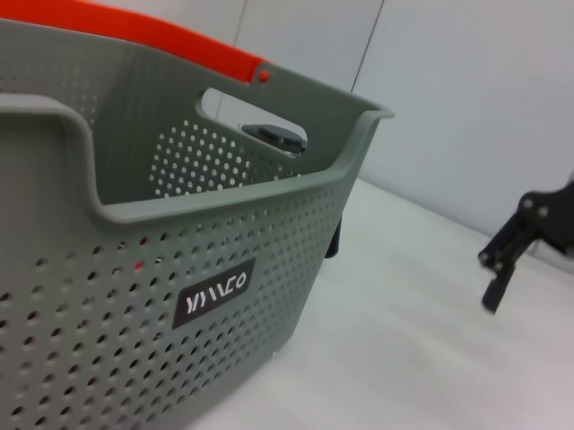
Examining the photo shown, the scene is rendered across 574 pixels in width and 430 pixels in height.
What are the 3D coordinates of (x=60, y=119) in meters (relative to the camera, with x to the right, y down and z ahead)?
(-0.058, -0.026, 0.145)

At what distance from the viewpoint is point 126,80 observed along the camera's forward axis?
0.467 metres

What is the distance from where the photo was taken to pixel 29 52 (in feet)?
1.298

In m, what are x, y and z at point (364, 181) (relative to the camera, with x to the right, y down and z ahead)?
(0.147, -0.066, 0.972)

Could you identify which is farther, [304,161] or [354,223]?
[354,223]

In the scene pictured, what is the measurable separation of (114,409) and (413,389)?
254mm

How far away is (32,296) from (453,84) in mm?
810

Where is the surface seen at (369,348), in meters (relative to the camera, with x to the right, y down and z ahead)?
(0.073, 0.107, 0.454)

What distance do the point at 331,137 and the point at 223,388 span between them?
0.644 ft

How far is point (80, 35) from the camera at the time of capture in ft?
1.385

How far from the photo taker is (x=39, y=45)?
40.0cm

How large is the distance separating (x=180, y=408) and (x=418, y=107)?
73.1 cm

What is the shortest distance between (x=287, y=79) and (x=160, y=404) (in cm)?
26.4

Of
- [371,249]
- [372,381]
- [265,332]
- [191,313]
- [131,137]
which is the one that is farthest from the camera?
[371,249]

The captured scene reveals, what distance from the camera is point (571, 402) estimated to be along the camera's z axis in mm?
470

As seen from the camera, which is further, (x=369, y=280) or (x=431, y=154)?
(x=431, y=154)

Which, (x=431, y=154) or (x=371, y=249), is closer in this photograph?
(x=371, y=249)

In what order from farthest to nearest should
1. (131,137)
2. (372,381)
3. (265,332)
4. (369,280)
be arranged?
1. (369,280)
2. (131,137)
3. (372,381)
4. (265,332)

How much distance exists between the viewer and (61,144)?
0.500ft

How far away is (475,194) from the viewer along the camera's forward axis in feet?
2.898

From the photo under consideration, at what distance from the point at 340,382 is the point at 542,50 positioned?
63.2 cm

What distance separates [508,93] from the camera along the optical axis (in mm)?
829

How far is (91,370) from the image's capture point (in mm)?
213
